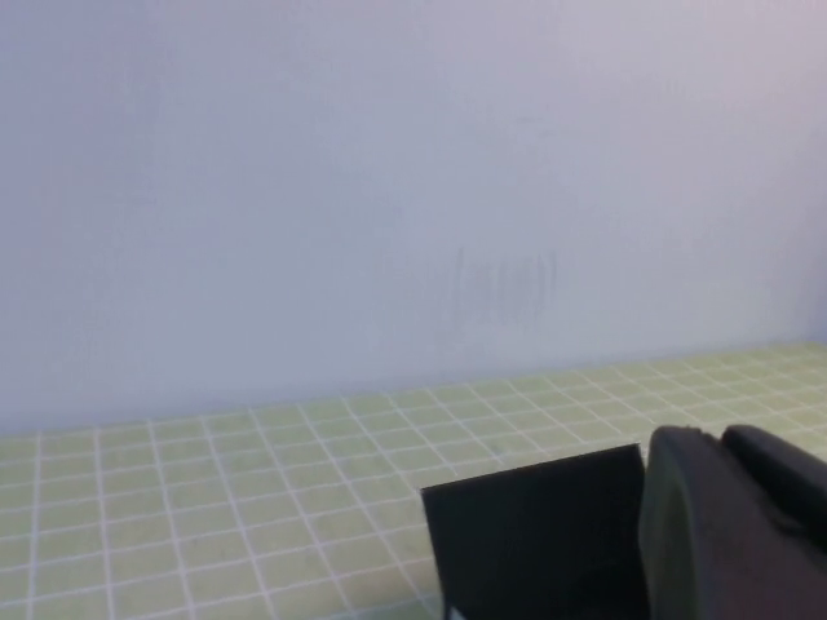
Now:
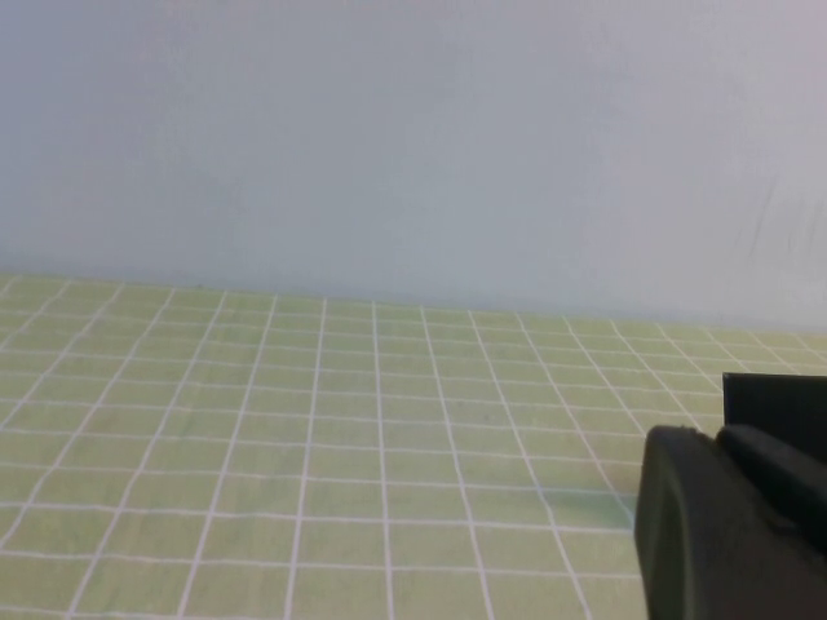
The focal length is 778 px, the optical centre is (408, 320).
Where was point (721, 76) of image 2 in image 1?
[400, 166]
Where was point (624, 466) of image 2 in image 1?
[362, 576]
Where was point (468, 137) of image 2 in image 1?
[166, 250]
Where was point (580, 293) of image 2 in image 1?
[310, 379]
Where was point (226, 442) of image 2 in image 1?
out of view
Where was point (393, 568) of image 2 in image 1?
out of view
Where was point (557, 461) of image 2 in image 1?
[297, 589]
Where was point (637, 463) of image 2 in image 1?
[373, 569]
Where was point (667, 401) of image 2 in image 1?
[398, 485]
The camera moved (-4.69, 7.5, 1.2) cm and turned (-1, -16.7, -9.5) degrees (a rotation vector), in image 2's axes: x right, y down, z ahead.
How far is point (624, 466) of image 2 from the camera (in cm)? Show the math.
Same point in image 1: (362, 576)
Lens distortion: small
Corrected for the turn = (362, 576) rotated by (1, 16.7, 9.5) degrees = (549, 573)
Shift in y = 573 − 466 = 107 px
Pixels from centre = 573 − 320 = 253 px
Depth = (focal length × move down − pixels from centre × move ahead) ÷ shift = (778 × 7.5 − 253 × 1.2) ÷ 107 = (5835 − 303.6) ÷ 107 = 5531.4 ÷ 107 = 51.7 cm
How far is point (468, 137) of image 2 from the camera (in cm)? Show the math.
Same point in image 1: (166, 250)
Lens distortion: small
Corrected for the turn = (166, 250) rotated by (1, 16.7, 9.5) degrees = (414, 221)
Shift in y = 221 − 137 = 84 px
Pixels from centre = 221 − 320 = -99 px
Depth = (focal length × move down − pixels from centre × move ahead) ÷ shift = (778 × 7.5 − (-99) × 1.2) ÷ 84 = (5835 − (-118.8)) ÷ 84 = 5953.8 ÷ 84 = 70.9 cm
